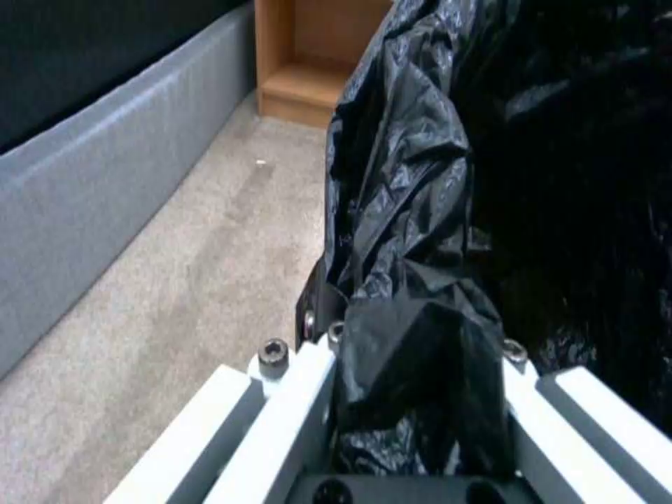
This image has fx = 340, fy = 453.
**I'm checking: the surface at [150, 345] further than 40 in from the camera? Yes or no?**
no

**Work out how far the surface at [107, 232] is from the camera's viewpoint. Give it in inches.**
22

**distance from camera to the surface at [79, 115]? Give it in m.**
0.50

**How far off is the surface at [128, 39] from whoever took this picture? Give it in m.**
0.57

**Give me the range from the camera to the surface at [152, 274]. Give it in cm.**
57

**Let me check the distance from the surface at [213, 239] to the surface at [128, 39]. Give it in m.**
0.29

